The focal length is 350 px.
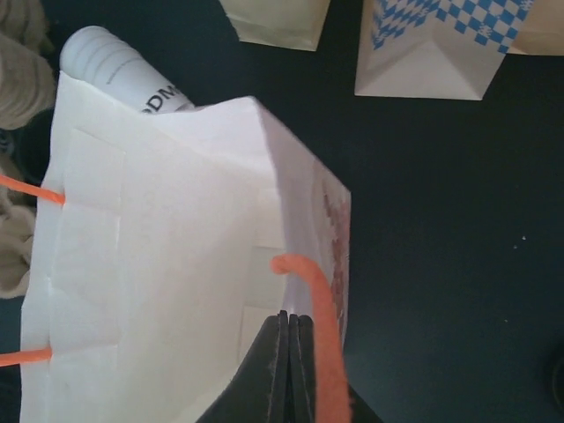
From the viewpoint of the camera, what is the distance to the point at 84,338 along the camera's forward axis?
0.17 meters

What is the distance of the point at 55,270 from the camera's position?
0.16 meters

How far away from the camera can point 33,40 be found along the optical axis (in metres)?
0.49

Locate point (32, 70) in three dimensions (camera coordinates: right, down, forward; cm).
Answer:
(-32.8, -19.0, 45.4)

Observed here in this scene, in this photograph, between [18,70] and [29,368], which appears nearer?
[29,368]

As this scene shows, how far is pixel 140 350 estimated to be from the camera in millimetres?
191

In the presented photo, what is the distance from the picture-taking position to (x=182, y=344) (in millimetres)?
212

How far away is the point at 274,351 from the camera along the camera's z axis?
7.0cm

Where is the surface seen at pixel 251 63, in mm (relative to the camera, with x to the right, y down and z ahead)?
(-37, -206, 477)

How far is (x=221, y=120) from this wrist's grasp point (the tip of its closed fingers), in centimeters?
12.3

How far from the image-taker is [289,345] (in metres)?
0.07

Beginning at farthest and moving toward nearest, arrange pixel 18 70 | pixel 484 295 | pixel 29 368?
1. pixel 18 70
2. pixel 484 295
3. pixel 29 368

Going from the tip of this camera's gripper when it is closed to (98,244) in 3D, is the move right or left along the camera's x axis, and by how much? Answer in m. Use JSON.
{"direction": "left", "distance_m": 0.097}

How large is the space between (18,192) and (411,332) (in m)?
0.54

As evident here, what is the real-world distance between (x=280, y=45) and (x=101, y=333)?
0.42m

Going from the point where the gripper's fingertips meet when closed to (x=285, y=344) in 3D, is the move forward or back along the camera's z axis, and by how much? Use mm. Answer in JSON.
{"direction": "back", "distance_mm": 21}

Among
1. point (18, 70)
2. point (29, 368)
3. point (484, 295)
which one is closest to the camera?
point (29, 368)

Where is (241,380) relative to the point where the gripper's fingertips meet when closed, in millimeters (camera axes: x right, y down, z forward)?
(-9, -4, -36)

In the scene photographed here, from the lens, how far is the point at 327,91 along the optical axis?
0.45 metres

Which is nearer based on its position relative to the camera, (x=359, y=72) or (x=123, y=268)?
(x=123, y=268)

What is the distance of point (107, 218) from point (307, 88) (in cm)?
34.7

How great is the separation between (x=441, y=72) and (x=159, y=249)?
1.207 ft

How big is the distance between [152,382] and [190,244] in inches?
3.25

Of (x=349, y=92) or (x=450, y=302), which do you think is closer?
(x=450, y=302)

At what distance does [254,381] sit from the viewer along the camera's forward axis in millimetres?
59

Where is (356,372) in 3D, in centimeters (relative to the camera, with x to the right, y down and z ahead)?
(9.2, 18.9, 40.5)

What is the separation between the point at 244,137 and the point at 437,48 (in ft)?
0.97
